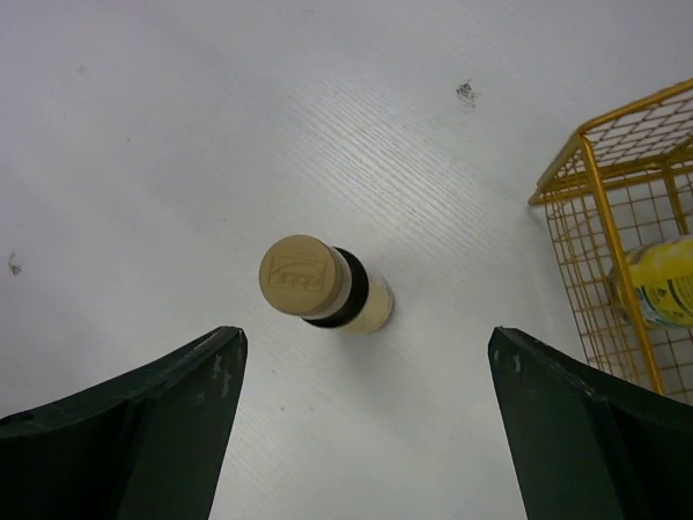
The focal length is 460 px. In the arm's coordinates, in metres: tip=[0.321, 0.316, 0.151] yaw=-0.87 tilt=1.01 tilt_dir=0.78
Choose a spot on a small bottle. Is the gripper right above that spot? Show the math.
Small bottle: pixel (317, 282)
Going straight down, the gripper lands at: (398, 339)
Gap right in the picture ≈ -0.016 m
Gap up in the picture ≈ 0.019 m
Picture right, in the arm's axes = (cos(yaw), sin(yaw)) = (cos(-0.87), sin(-0.87)) = (0.645, -0.764)
Picture up, in the arm's axes = (-sin(yaw), cos(yaw)) = (0.764, 0.645)
Move = gap right × picture right + gap up × picture up = -0.016 × (0.645, -0.764) + 0.019 × (0.764, 0.645) = (0.004, 0.024) m
Target = tip + move = (0.321, 0.316) + (0.004, 0.024) = (0.325, 0.340) m
Length of the move = √(0.004² + 0.024²) = 0.024 m
Lined up (within 0.02 m)? 0.024 ≥ 0.02, so no
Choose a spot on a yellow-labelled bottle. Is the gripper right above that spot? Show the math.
Yellow-labelled bottle: pixel (682, 287)
Going straight down, the gripper lands at: (398, 339)
Gap right in the picture ≈ 0.122 m
Gap up in the picture ≈ 0.019 m
Picture right, in the arm's axes = (cos(yaw), sin(yaw)) = (cos(-0.87), sin(-0.87)) = (0.645, -0.764)
Picture up, in the arm's axes = (-sin(yaw), cos(yaw)) = (0.764, 0.645)
Move = gap right × picture right + gap up × picture up = 0.122 × (0.645, -0.764) + 0.019 × (0.764, 0.645) = (0.093, -0.081) m
Target = tip + move = (0.321, 0.316) + (0.093, -0.081) = (0.414, 0.235) m
Length of the move = √(0.093² + (-0.081)²) = 0.123 m
Lined up (within 0.02 m)? 0.123 ≥ 0.02, so no
